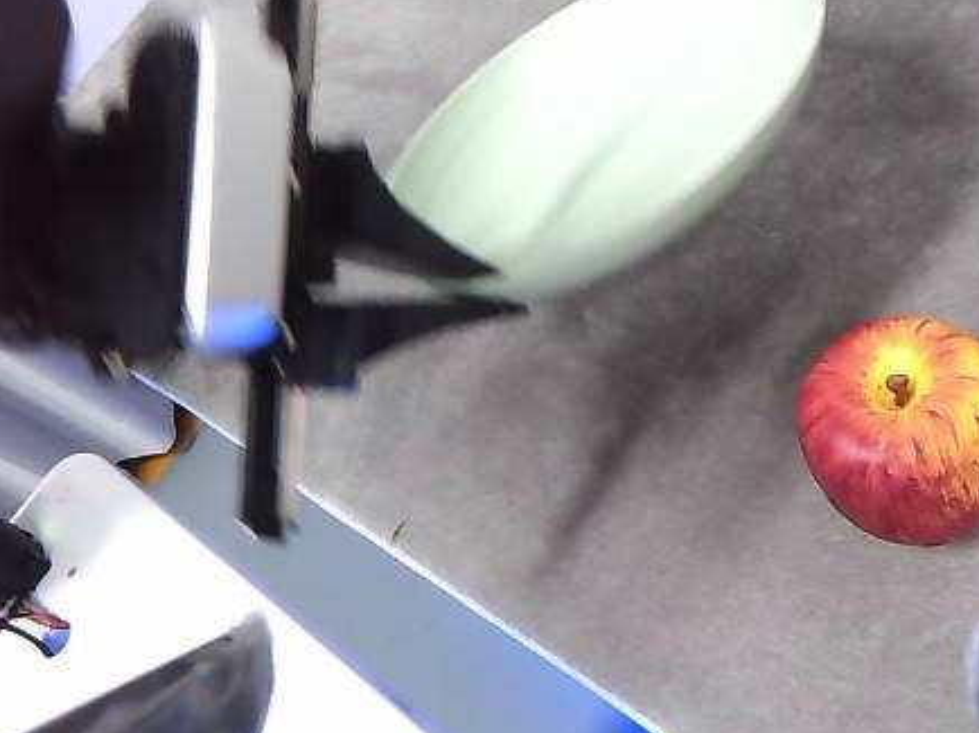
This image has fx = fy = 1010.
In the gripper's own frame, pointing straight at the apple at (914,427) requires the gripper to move down.
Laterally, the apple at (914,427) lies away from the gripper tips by 87 millimeters right.
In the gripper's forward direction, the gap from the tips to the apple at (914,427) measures 175 millimeters.
